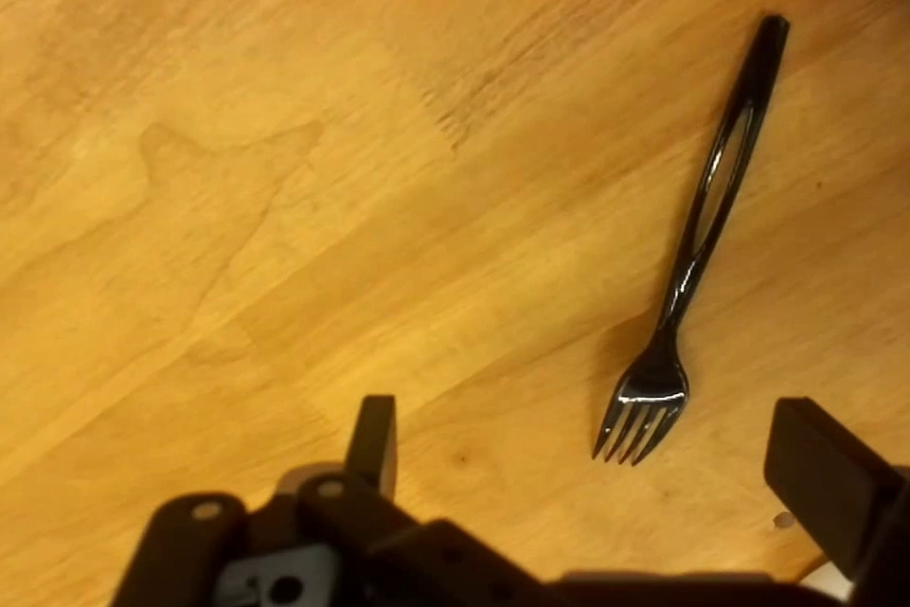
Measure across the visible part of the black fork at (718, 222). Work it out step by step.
True size ~ 16.0 cm
Edge pixels: (624, 461), (778, 71)
Apparent size = sqrt((778 - 624)**2 + (461 - 71)**2) = 419 px
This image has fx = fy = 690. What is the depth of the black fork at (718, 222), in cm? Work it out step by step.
Distance = focal length * true size / apparent size = 690 * 16.0 / 419 = 26.3 cm
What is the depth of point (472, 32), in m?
0.230
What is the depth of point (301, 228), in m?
0.261
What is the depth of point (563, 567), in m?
0.336
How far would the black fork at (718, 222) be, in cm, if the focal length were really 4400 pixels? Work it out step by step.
Distance = focal length * true size / apparent size = 4400 * 16.0 / 419 = 168.0 cm
